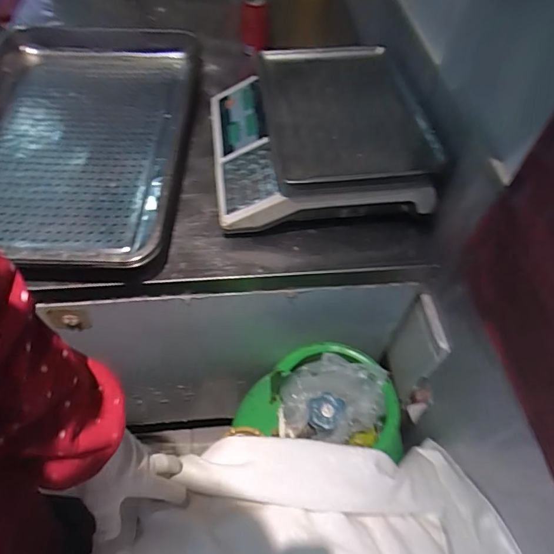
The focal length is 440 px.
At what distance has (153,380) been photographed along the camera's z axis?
0.90 meters

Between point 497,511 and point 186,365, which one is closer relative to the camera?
point 497,511

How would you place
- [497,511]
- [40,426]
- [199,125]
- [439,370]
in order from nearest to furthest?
1. [40,426]
2. [497,511]
3. [439,370]
4. [199,125]

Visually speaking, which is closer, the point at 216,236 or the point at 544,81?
the point at 544,81

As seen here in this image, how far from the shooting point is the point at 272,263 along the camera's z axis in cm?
68.5

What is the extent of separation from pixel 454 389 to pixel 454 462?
0.11 metres

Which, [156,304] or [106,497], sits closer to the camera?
[106,497]

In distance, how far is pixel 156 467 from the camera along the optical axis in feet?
1.83

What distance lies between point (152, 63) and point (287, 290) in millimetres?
573

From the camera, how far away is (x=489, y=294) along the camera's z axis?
0.53 metres

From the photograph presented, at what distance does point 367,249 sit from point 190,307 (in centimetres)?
29.5

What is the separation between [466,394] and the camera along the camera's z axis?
0.65 m

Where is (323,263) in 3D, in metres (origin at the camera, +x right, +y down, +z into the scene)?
(0.074, -0.021, 0.696)

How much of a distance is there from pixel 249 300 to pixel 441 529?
16.58 inches

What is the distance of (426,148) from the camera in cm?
62.7

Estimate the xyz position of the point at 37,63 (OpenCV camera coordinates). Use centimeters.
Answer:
(-47.8, -42.5, 87.0)

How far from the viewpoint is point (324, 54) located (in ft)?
2.57

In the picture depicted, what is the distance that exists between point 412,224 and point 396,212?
36mm

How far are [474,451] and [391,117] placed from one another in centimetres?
51.1

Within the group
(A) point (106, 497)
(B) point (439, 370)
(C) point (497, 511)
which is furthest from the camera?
(B) point (439, 370)

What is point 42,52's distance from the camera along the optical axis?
869mm

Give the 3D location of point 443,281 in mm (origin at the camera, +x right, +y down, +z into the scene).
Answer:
(253, 7, 663)

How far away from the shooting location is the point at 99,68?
88.2 cm
